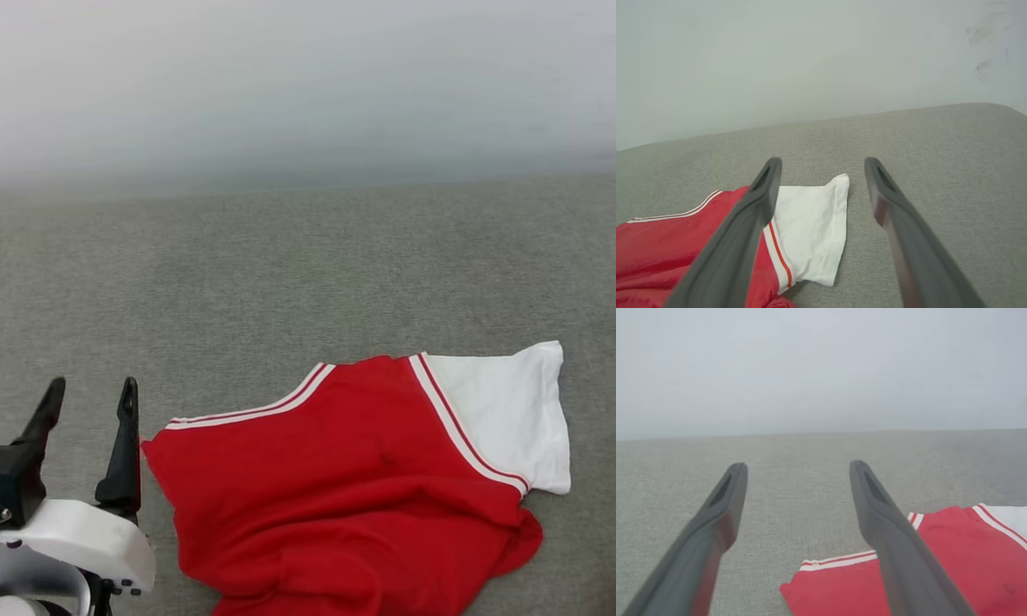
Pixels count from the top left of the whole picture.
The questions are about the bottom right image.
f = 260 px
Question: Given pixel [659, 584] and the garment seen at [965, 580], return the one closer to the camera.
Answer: pixel [659, 584]

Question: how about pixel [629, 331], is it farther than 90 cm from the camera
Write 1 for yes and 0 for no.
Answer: 0

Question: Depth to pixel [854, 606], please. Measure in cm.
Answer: 21

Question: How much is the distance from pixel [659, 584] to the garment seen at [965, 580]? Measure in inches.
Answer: 10

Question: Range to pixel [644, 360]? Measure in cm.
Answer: 51

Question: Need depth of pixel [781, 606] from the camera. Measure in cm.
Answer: 22

